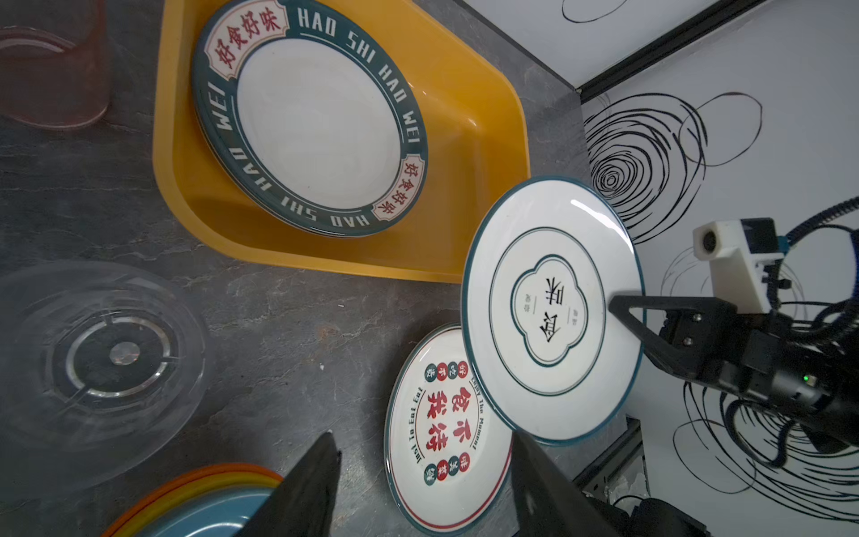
Question: How much lateral travel brings the tool tip in line with the yellow plastic bin @ [469, 103]?
Answer: Right 65 millimeters.

Question: By how much should the gripper move forward to bring its tips level with the yellow plastic bin @ [469, 103]?
Answer: Approx. 388 millimeters.

Question: Check the distance from my fingertips to the plate @ [553, 353].
Answer: Approx. 190 millimeters.

